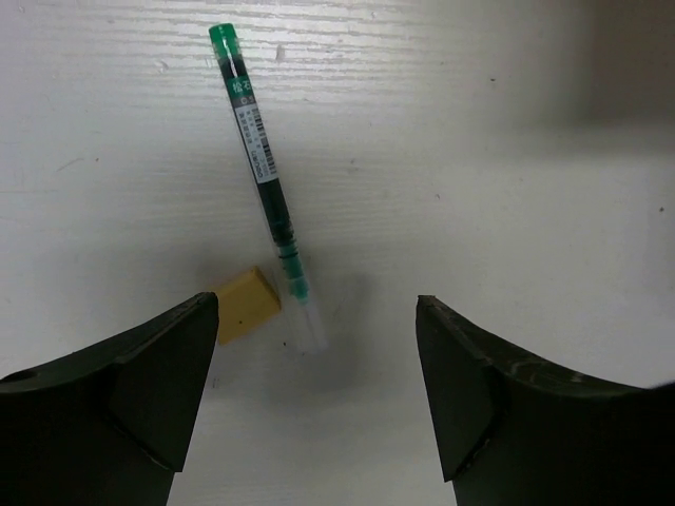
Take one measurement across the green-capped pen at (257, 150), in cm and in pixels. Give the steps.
Real size ≈ 14.3 cm
Edge pixels: (219, 25), (319, 346)
Size in the image = √((319 - 219)² + (346 - 25)²) = 336 px
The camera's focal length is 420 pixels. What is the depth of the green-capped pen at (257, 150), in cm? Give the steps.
Depth = focal length · real size / size in the image = 420 · 14.3 / 336 = 17.9 cm
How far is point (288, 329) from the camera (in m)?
0.20
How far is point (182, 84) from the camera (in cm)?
15.9
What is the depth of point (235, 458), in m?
0.22
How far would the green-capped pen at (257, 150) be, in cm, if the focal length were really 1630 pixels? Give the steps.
Depth = focal length · real size / size in the image = 1630 · 14.3 / 336 = 69.4 cm
